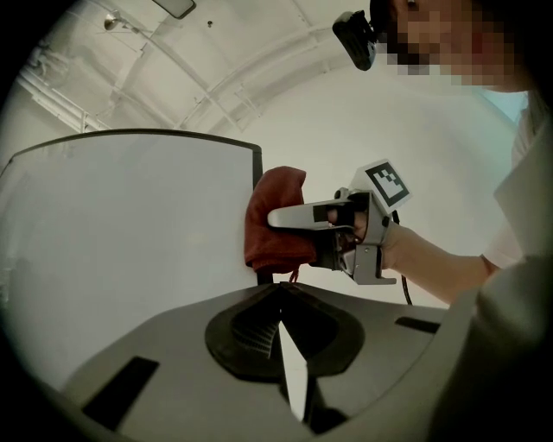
<question>the cloth at column 270, row 231 further from lens than the spot at pixel column 305, row 116
(yes/no)</question>
<answer>No.</answer>
<question>Tell me the distance from the viewpoint to the spot at pixel column 320, row 170.</question>
<answer>Somewhere near 60.2 centimeters.</answer>
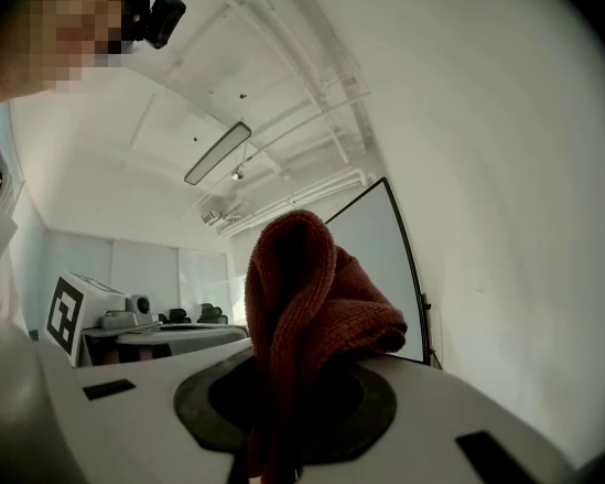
<question>the cloth at column 303, row 316 further from lens than the spot at pixel column 296, row 136
(yes/no)</question>
<answer>No.</answer>
<question>Tell me the distance from the viewpoint to the spot at pixel column 393, row 187.</question>
<answer>Somewhere near 245.4 centimeters.</answer>
